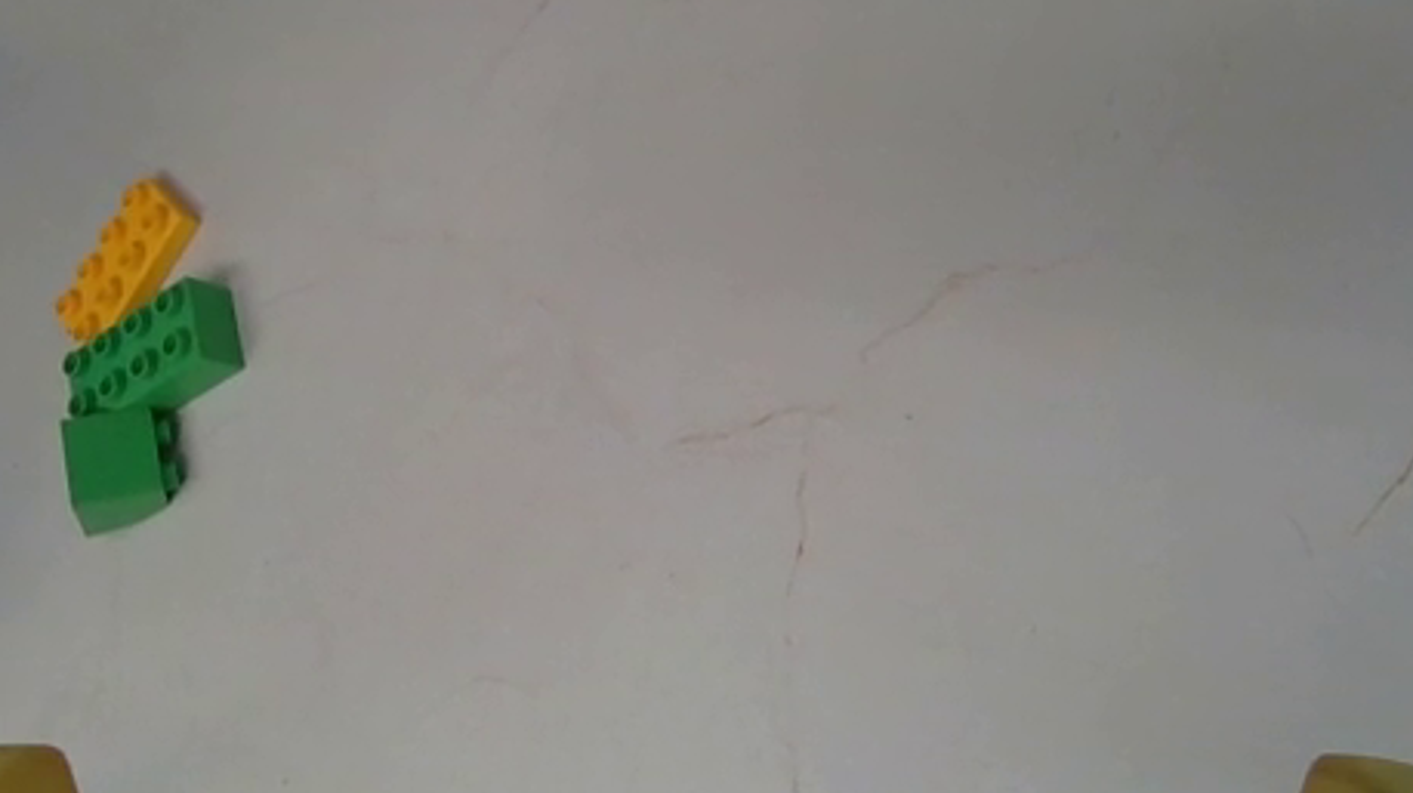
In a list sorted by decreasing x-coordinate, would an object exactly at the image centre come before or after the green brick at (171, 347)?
before
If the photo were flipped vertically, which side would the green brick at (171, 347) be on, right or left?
left
